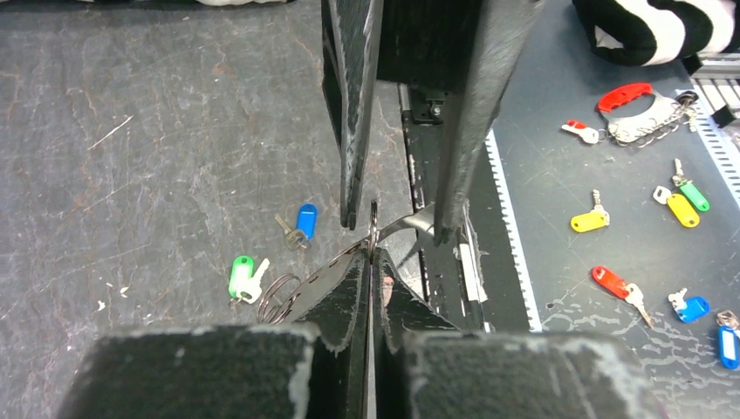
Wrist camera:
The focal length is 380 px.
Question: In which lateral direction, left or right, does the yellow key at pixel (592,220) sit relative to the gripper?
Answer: right

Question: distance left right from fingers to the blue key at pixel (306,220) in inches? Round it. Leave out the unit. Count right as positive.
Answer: -3

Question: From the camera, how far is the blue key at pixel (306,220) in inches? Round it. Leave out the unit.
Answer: 18

